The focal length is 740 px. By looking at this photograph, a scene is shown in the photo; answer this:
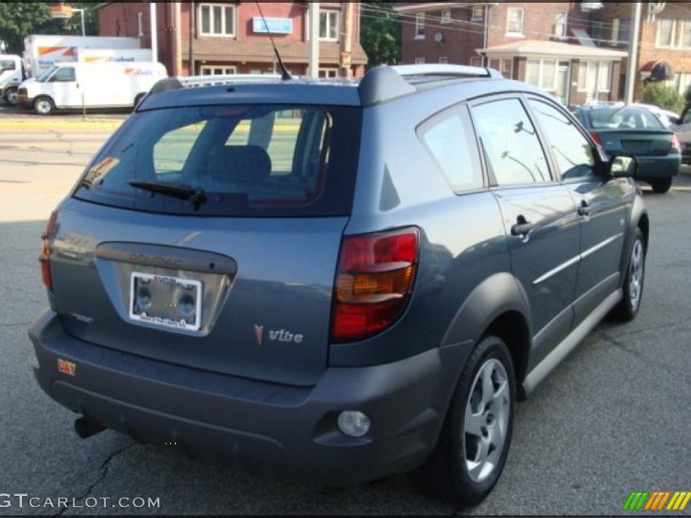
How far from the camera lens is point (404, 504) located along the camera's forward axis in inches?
124

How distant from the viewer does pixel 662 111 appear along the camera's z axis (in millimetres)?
22693

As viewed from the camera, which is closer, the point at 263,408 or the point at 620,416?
the point at 263,408

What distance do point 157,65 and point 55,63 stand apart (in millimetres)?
6678

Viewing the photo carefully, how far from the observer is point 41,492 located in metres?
3.23

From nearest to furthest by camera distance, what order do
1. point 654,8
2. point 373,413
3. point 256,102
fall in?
point 373,413 < point 256,102 < point 654,8

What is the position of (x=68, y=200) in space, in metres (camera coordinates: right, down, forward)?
(-1.21, -0.26, 3.26)

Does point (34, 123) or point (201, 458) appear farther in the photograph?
point (34, 123)

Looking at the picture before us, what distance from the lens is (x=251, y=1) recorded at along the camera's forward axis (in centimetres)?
4140

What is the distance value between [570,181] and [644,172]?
30.4 ft

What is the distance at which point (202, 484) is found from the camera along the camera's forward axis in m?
3.31

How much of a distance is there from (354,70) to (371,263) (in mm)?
43986

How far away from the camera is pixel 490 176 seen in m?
3.30

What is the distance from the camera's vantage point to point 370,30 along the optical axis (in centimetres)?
6138

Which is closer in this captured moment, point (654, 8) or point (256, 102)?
point (256, 102)

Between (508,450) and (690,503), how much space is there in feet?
2.57

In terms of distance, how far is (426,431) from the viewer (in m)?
2.70

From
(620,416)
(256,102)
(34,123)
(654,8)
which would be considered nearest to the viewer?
(256,102)

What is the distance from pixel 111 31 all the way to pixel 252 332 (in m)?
53.5

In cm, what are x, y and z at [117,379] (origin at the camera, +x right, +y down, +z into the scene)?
(-86, 46, 282)

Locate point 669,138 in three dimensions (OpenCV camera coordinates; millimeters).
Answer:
(5500, -2047, 12585)

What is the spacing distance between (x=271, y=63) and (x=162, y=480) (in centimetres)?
4206

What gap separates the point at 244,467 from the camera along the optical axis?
8.76ft
